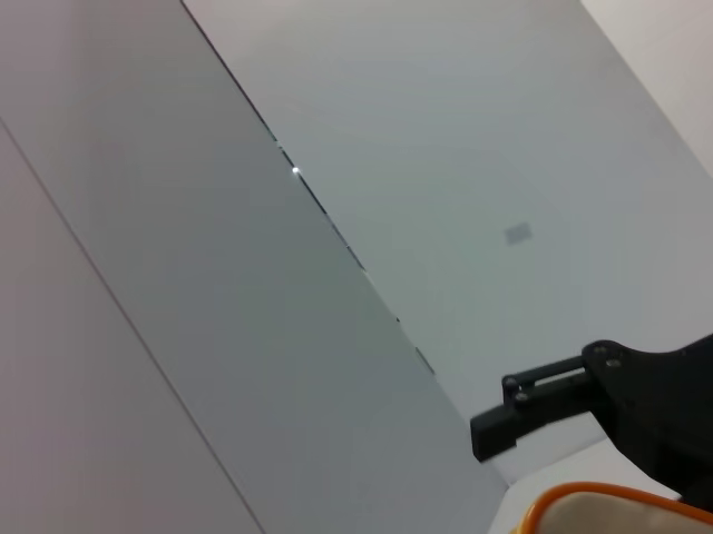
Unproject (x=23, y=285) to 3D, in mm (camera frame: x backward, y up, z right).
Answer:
(-509, -11, -241)

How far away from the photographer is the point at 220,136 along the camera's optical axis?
0.815 meters

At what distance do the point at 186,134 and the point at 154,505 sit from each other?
423mm

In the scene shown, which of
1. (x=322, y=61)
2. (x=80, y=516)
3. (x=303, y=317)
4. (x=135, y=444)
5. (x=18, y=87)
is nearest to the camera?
(x=80, y=516)

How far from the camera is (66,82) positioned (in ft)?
2.144

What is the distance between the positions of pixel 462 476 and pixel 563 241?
310 millimetres

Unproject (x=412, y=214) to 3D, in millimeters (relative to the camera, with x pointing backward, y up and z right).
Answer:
(-880, 73, 83)

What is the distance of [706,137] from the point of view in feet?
2.895

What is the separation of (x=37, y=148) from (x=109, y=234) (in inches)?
3.65

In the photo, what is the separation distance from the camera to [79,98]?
65.7 cm

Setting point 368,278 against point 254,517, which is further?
point 368,278

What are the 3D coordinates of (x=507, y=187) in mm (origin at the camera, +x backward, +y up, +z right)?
(-827, 101, 192)

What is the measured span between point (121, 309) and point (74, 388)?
0.092 meters

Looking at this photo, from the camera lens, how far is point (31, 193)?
55.9cm

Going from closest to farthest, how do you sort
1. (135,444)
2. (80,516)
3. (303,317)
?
(80,516), (135,444), (303,317)

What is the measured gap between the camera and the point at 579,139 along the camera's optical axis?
0.785 meters

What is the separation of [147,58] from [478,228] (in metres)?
0.441

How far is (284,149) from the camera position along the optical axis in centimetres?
91.2

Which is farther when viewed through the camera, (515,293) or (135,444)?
(515,293)

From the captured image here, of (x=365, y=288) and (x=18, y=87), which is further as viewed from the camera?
(x=365, y=288)

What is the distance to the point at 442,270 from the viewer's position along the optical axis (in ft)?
2.887

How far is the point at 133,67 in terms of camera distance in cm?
74.8

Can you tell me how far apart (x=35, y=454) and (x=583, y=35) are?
26.76 inches
